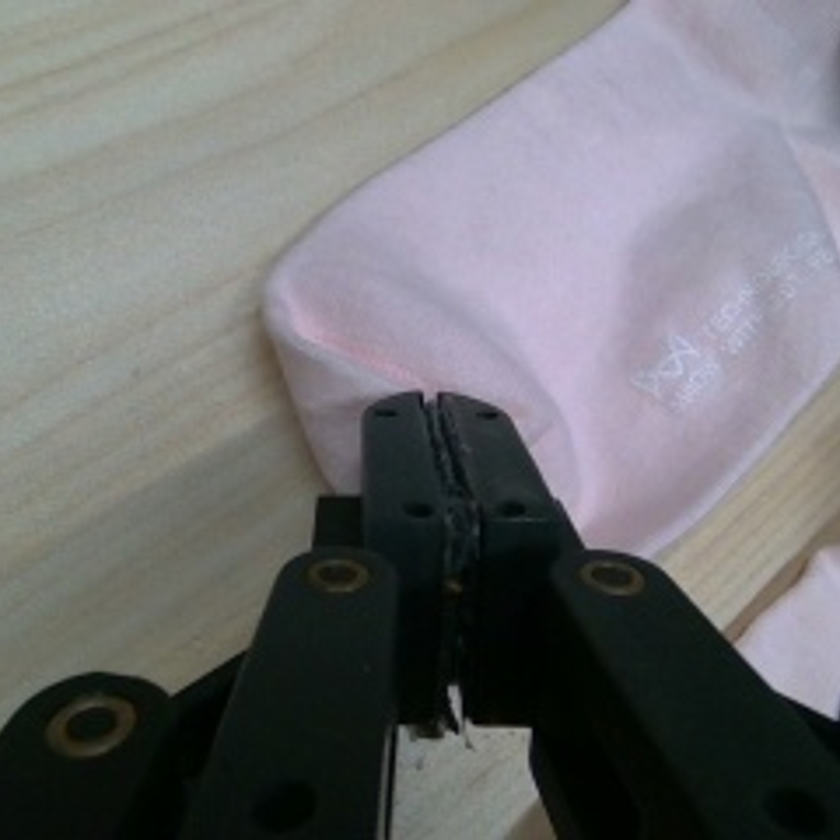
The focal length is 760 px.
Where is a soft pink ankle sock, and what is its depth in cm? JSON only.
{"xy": [617, 267], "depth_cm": 13.0}
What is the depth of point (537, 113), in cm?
13.7
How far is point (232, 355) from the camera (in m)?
0.115
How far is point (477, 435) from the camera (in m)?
0.090
